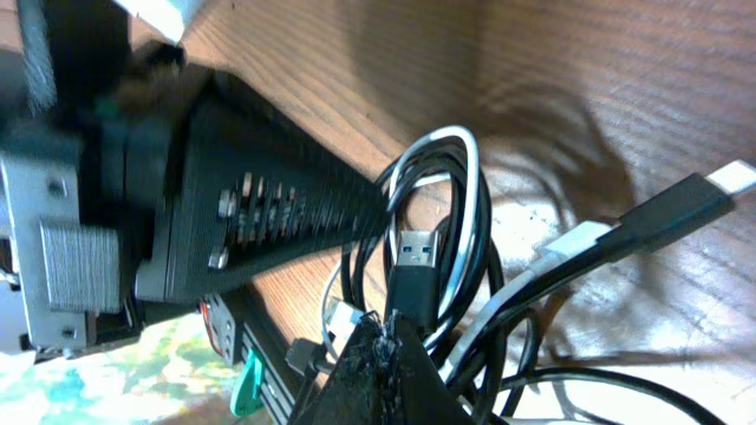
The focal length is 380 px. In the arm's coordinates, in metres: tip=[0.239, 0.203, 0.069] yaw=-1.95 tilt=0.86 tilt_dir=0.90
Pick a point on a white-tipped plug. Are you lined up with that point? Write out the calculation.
White-tipped plug: pixel (731, 178)
Where the gripper would land if lowered straight down: (423, 326)
Error right in the picture ≈ 0.052 m
Error up in the picture ≈ 0.042 m
Picture right, in the arm's axes = (cos(yaw), sin(yaw)) = (cos(-1.95), sin(-1.95)) = (-0.370, -0.929)
Picture up, in the arm's axes = (-sin(yaw), cos(yaw)) = (0.929, -0.370)
Move = error right × picture right + error up × picture up = 0.052 × (-0.370, -0.929) + 0.042 × (0.929, -0.370) = (0.020, -0.064) m
New position = tip + move = (0.239, 0.203) + (0.020, -0.064) = (0.259, 0.139) m
Distance to move = √(0.020² + (-0.064)²) = 0.067 m
Lined up (within 0.02 m)? 0.067 ≥ 0.02, so no
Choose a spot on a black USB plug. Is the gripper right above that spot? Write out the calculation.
Black USB plug: pixel (412, 255)
Where the gripper would land if lowered straight down: (423, 326)
Error right in the picture ≈ -0.012 m
Error up in the picture ≈ 0.017 m
Picture right, in the arm's axes = (cos(yaw), sin(yaw)) = (cos(-1.95), sin(-1.95)) = (-0.370, -0.929)
Picture up, in the arm's axes = (-sin(yaw), cos(yaw)) = (0.929, -0.370)
Move = error right × picture right + error up × picture up = -0.012 × (-0.370, -0.929) + 0.017 × (0.929, -0.370) = (0.020, 0.005) m
New position = tip + move = (0.239, 0.203) + (0.020, 0.005) = (0.259, 0.208) m
Distance to move = √(0.020² + 0.005²) = 0.021 m
Lined up (within 0.02 m)? 0.021 ≥ 0.02, so no
